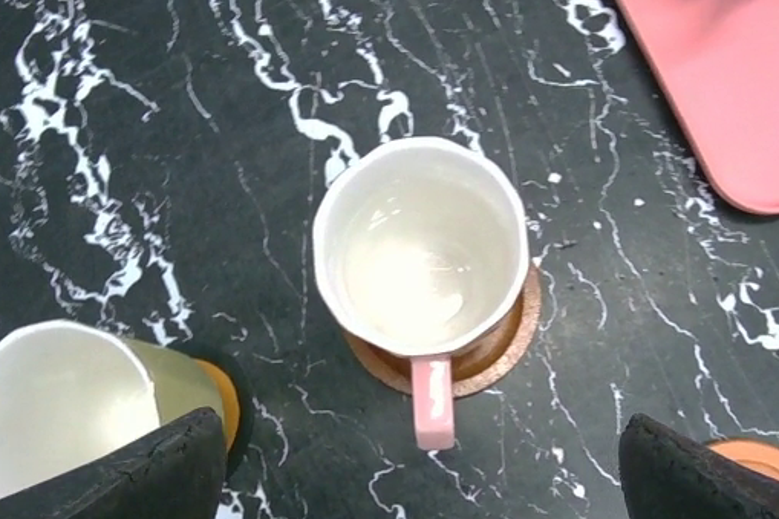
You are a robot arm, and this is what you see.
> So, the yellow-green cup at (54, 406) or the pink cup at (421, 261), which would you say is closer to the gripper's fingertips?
The pink cup.
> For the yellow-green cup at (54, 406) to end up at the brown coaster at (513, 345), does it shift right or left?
Right.
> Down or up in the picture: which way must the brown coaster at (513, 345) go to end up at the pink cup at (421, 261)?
Up.
